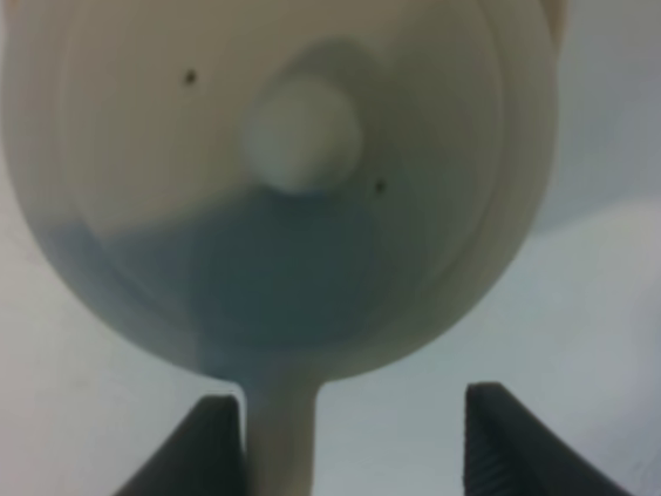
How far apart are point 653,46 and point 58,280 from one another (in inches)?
6.17

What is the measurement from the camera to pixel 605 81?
0.174 meters

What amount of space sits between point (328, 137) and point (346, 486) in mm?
108

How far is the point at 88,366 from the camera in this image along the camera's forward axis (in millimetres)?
191

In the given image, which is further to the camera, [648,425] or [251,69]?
[648,425]

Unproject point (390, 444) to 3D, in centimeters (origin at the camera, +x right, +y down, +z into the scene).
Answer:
(1.7, 5.7, 20.8)

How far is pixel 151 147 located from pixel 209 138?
13 millimetres

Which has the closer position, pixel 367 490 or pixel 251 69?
pixel 251 69

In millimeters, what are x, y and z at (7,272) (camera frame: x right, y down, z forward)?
(-81, 6, 180)

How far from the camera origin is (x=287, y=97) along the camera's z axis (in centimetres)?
15.9

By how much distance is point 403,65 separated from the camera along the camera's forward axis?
0.158 metres

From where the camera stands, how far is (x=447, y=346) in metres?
0.198

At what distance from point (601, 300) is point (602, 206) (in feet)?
0.089

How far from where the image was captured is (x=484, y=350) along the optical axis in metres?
0.199

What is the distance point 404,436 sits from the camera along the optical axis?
20.8 centimetres

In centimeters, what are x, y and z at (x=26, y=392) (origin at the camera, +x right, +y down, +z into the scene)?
(-8.1, 3.9, 19.2)

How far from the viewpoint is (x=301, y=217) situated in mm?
165

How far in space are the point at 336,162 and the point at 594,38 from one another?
6.8cm

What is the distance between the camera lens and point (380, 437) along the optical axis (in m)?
0.207
